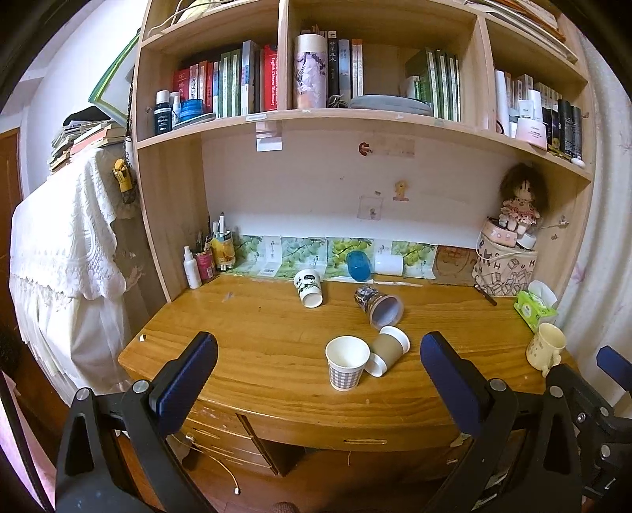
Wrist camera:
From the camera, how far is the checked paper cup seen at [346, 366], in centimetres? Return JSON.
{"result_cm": 37.1}
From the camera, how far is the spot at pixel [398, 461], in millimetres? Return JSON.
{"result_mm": 734}
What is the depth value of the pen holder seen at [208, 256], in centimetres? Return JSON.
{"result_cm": 70.2}
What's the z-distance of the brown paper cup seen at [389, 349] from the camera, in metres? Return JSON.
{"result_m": 0.400}
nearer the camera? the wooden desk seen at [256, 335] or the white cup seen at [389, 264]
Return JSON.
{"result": "wooden desk"}
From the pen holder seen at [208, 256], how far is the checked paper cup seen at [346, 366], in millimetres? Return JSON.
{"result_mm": 540}
